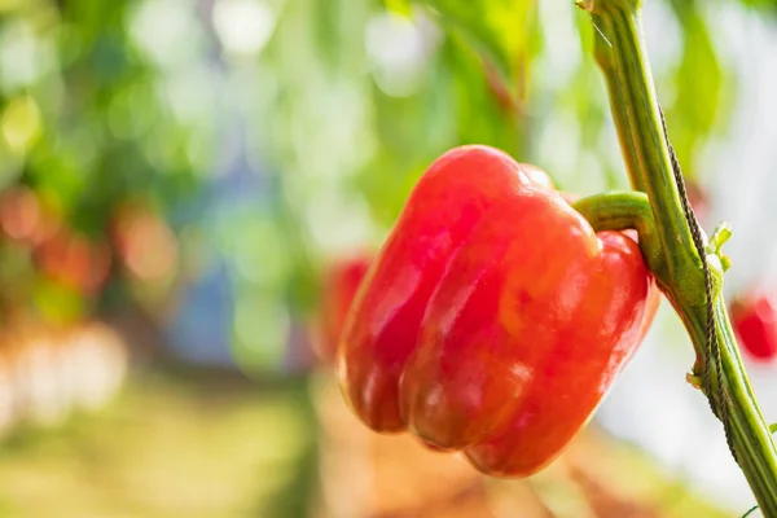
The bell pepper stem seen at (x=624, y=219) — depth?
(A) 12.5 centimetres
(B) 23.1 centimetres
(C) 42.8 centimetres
C

